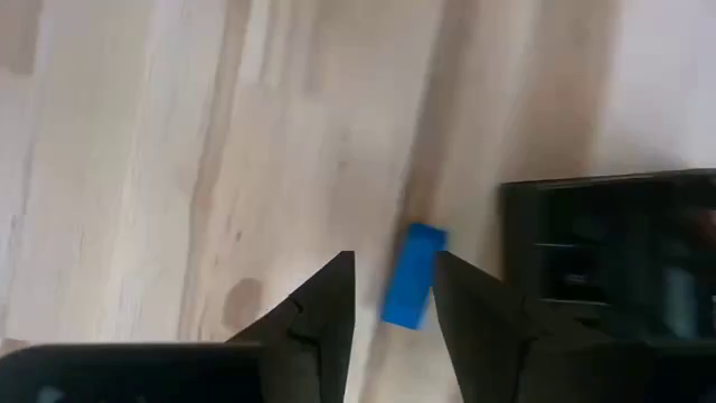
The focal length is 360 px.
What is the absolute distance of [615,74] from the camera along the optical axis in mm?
175

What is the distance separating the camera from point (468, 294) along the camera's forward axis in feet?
0.252

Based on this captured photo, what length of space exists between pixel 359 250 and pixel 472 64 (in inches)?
4.11

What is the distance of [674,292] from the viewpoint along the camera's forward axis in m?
0.157

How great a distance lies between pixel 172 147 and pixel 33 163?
0.066m

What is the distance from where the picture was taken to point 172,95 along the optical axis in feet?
0.556

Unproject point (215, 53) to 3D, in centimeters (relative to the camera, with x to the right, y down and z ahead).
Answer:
(-6.9, -7.0, 16.9)

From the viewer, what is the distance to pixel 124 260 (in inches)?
6.85

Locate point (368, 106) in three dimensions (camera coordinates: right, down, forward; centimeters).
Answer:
(0.2, -4.6, 17.3)

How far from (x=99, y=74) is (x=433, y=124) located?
15.9 centimetres

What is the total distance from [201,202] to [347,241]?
72 millimetres

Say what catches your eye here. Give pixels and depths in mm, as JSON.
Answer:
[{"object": "small blue rectangular block", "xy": [413, 275], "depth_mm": 173}]

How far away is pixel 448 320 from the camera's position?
9.2 centimetres

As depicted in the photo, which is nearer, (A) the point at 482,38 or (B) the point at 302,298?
(B) the point at 302,298

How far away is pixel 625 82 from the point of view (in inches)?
6.91

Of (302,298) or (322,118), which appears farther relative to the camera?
(322,118)

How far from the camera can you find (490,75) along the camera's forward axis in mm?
173

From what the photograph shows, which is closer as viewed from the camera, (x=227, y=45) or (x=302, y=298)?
(x=302, y=298)
